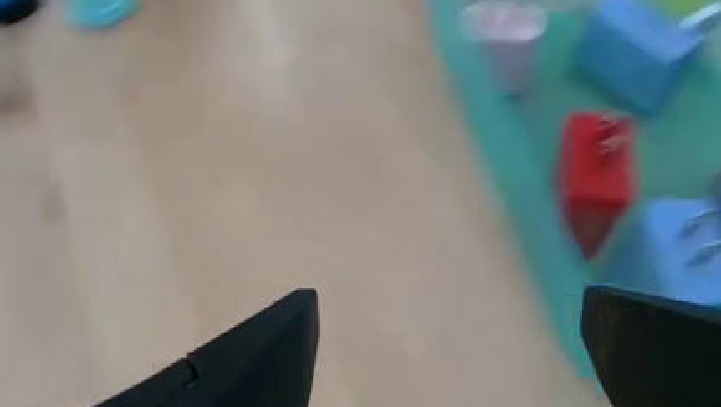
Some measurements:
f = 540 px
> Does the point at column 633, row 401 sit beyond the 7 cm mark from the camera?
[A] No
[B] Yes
B
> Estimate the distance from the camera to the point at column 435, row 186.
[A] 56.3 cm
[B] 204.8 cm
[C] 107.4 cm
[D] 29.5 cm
D
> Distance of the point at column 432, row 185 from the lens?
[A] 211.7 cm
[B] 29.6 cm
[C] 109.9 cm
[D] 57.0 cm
B
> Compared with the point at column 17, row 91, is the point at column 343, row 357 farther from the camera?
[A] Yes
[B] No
B
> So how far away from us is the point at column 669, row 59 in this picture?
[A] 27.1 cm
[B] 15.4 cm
A
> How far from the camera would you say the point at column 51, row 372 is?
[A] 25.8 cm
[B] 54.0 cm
A
